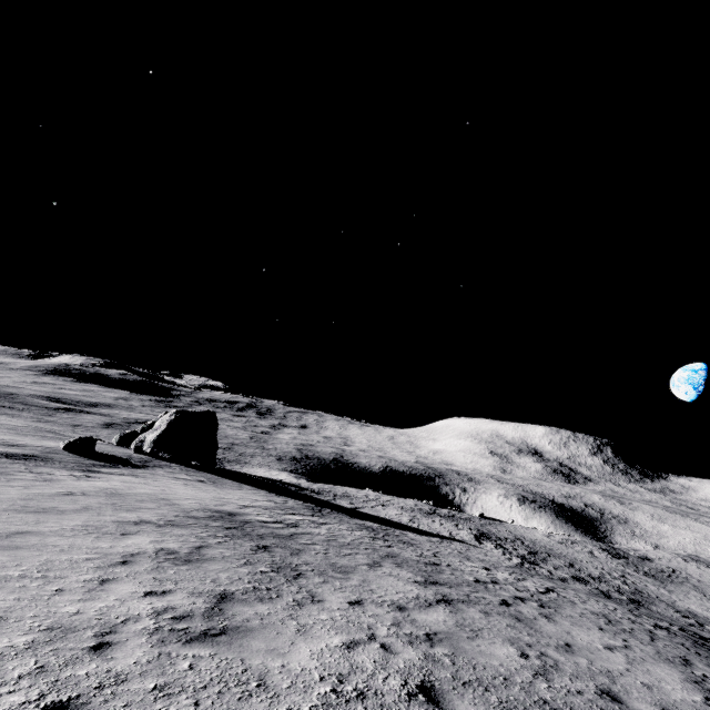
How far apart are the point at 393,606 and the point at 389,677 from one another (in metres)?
3.80

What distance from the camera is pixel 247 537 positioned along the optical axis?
12.6m

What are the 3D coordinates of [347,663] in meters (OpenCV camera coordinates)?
(-0.10, 4.41, 5.06)

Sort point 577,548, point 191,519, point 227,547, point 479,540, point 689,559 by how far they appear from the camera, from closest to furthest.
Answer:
1. point 227,547
2. point 191,519
3. point 479,540
4. point 577,548
5. point 689,559

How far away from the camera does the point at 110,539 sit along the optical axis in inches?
365

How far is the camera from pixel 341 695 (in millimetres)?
4242

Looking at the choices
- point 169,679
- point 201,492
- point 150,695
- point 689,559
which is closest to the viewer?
point 150,695

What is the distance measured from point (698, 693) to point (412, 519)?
32.1 m

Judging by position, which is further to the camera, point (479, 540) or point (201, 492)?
point (479, 540)

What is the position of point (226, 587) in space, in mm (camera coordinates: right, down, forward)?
(-2684, 4869, 7438)

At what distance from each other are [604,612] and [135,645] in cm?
1851

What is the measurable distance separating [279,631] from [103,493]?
44.5ft

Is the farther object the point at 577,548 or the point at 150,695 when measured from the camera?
the point at 577,548

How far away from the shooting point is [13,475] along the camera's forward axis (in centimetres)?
1580

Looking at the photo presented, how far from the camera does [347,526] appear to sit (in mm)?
22016

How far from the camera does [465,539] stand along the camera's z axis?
34312 millimetres

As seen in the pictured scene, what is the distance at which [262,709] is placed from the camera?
368 cm

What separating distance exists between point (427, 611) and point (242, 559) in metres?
5.01

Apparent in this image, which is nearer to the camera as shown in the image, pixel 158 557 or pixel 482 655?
pixel 482 655

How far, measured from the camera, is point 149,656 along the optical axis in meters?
4.24

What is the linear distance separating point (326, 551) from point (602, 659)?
27.0 feet

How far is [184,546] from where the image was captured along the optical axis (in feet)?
32.4

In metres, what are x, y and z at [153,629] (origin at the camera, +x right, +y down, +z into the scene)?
(-2.80, 3.82, 4.94)
